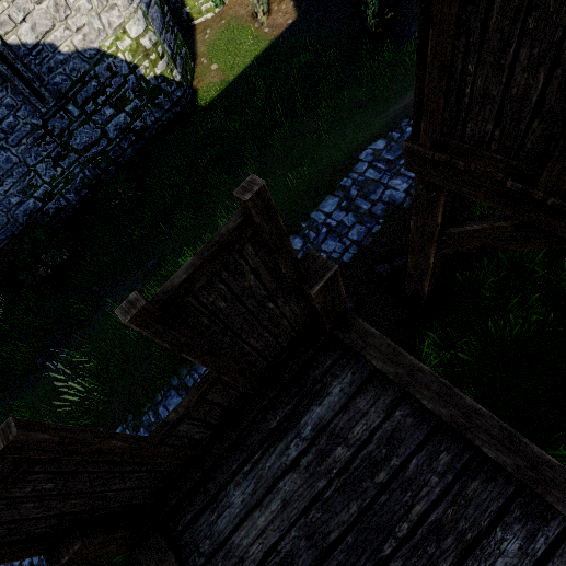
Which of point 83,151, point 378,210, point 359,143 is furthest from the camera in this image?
point 83,151

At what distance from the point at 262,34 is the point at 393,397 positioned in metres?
18.4

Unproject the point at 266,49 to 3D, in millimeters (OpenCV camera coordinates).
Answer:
(-772, -10273, 16113)

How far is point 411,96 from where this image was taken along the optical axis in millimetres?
8994

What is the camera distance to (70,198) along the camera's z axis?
14.4 meters

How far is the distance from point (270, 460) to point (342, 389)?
1.03 m

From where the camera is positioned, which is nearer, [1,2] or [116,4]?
[1,2]

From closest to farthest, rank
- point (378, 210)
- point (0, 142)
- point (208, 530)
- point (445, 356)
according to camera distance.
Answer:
point (208, 530), point (445, 356), point (378, 210), point (0, 142)

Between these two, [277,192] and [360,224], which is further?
[277,192]

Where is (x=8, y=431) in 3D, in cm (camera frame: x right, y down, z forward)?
(-145, 79, 172)

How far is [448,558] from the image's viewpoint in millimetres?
2797

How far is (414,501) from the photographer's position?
3.03 metres

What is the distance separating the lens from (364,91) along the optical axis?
1205 centimetres

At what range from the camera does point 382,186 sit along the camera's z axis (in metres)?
7.47

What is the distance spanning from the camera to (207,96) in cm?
1546

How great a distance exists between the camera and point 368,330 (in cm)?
376

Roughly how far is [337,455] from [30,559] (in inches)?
377

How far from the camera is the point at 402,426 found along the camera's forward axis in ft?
10.9

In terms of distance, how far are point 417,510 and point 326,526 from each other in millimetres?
804

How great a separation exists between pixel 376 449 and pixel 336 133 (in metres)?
9.65

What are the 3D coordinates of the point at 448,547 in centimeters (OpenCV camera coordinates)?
(134, 216, 283)

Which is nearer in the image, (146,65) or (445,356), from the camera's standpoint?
(445,356)

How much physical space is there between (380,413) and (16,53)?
14.9 m
